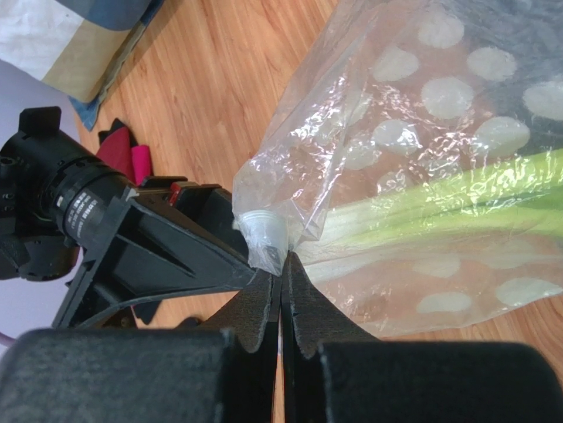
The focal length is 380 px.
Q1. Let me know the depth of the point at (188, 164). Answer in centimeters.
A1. Approximately 56.5 centimeters.

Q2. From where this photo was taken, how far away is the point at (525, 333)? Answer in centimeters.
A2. Approximately 29.7 centimeters.

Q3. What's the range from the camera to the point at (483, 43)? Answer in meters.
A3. Approximately 0.253 meters.

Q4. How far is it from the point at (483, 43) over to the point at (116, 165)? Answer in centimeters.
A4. Approximately 55.9 centimeters.

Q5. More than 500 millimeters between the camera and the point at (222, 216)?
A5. No.

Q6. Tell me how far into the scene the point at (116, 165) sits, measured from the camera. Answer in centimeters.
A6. Approximately 63.2 centimeters.

